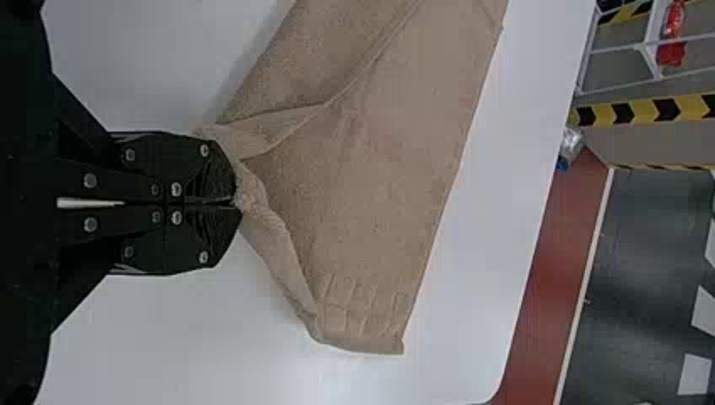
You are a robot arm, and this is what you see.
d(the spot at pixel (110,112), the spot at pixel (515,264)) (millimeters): 511
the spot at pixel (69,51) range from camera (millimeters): 215
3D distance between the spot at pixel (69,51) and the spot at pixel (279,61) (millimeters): 131
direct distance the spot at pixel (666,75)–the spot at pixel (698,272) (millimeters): 4481
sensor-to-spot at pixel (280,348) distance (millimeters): 319
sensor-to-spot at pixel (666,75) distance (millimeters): 1826
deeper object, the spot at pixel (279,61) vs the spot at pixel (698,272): spot at pixel (698,272)
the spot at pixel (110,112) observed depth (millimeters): 230
